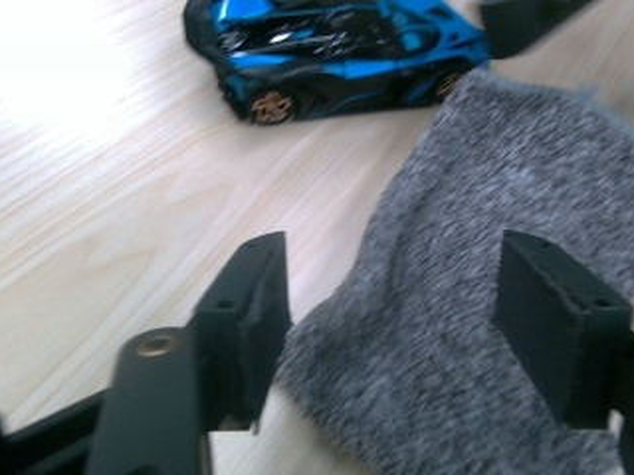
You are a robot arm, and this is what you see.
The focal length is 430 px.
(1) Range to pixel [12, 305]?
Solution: 15.5 centimeters
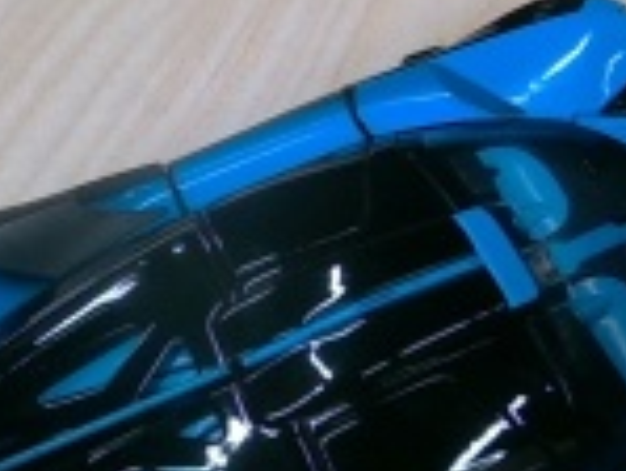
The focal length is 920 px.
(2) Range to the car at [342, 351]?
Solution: 9.0 centimeters
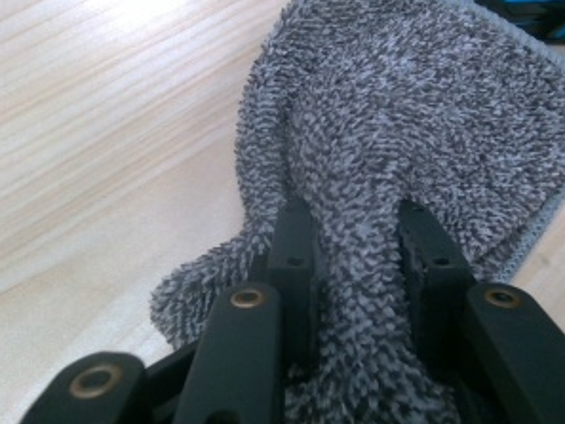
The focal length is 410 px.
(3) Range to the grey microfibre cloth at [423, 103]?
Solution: 10.4 centimeters
